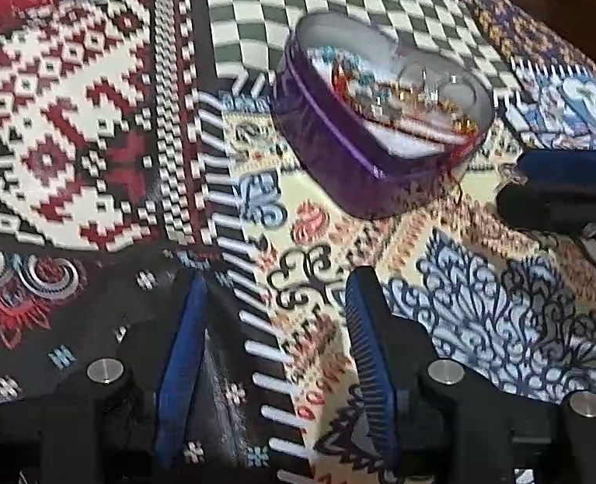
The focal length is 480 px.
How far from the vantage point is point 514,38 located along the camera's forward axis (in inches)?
12.61

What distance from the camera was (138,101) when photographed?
0.648 feet

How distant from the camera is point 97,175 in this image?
0.177 m

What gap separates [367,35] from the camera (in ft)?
0.707

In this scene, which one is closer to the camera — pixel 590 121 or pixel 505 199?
pixel 505 199

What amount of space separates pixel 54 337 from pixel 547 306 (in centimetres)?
18.0

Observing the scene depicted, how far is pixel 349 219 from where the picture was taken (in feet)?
0.592

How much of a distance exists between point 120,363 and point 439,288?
12.3 cm

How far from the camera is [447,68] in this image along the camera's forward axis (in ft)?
0.716

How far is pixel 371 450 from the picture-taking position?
4.99 inches

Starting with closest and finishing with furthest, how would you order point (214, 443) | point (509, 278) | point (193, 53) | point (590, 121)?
1. point (214, 443)
2. point (509, 278)
3. point (193, 53)
4. point (590, 121)

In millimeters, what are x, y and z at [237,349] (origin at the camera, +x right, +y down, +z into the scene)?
(-18, 33, 141)

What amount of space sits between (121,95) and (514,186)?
0.169 metres

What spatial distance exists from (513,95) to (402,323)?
231 millimetres

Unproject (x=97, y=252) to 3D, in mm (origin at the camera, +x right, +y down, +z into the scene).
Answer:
(-68, 5, 154)

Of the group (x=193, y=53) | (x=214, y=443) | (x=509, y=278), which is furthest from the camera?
(x=193, y=53)

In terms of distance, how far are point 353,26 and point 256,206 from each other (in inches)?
4.16

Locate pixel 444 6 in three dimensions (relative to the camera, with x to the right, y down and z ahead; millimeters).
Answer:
(107, -164, 299)

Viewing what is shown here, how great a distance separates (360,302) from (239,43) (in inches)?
6.20

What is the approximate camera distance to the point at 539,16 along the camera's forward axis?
1727 millimetres

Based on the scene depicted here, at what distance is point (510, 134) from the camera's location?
0.249 metres

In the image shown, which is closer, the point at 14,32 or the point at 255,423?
the point at 255,423

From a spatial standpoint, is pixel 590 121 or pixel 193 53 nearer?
pixel 193 53
